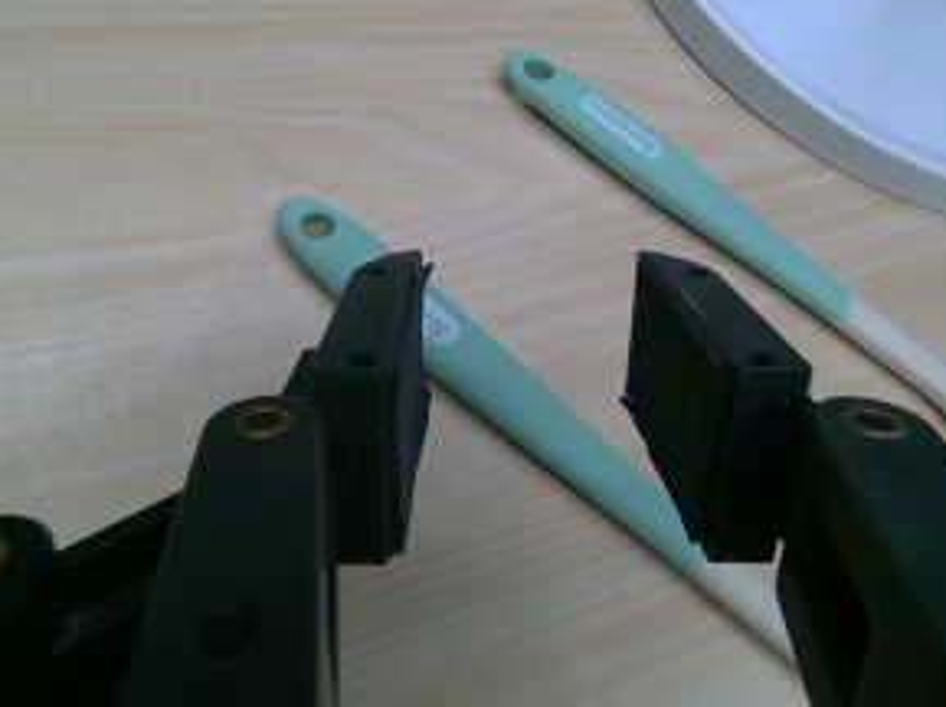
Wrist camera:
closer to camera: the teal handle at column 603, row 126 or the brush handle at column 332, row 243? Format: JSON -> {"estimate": "brush handle"}
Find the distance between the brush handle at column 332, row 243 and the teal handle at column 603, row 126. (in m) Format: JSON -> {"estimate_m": 0.077}
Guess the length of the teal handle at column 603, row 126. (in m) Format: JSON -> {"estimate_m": 0.106}
